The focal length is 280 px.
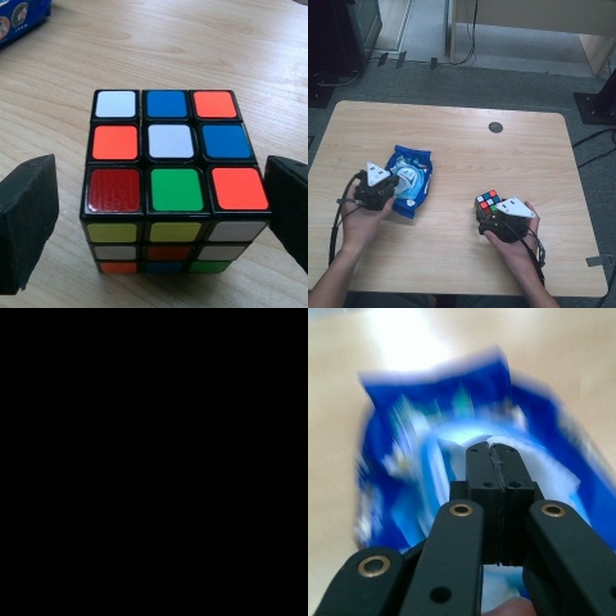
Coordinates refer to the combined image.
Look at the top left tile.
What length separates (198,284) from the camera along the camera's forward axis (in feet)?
0.398

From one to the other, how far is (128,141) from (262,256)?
0.091 m

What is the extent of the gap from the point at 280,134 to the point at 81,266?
0.458 ft

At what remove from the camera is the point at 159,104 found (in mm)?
90

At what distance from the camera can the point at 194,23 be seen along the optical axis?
0.260 meters

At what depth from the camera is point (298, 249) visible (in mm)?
79

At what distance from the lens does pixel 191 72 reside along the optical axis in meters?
0.214

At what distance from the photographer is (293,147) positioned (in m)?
0.173

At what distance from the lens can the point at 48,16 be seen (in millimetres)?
254

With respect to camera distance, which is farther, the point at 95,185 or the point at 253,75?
the point at 253,75

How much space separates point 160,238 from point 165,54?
0.174 meters

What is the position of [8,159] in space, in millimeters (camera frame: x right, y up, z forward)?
(-84, -3, 155)

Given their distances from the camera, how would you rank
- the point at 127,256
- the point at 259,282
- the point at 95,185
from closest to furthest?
the point at 95,185, the point at 127,256, the point at 259,282

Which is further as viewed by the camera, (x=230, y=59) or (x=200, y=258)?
(x=230, y=59)

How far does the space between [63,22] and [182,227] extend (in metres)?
0.246

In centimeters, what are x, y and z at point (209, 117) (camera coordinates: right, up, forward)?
(1.7, 1.1, 8.8)

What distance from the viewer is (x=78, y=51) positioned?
224mm
